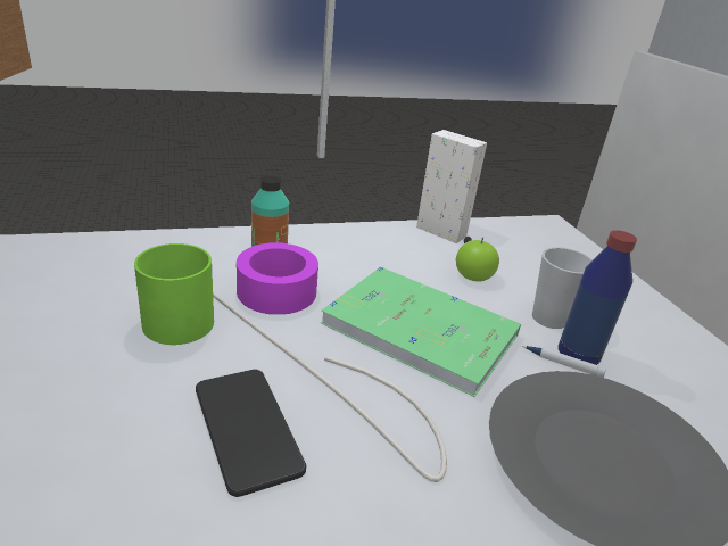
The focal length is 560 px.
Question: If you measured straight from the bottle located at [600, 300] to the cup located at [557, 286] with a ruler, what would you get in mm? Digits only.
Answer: 78

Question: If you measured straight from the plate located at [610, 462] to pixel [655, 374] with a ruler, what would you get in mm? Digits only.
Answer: 193

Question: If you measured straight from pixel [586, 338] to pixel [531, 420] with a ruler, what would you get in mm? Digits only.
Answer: 147

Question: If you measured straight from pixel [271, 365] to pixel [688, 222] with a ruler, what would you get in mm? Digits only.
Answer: 708

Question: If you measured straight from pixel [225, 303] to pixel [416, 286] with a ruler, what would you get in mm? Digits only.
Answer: 264

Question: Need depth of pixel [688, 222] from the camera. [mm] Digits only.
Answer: 911

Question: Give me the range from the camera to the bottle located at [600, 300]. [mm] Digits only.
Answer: 665

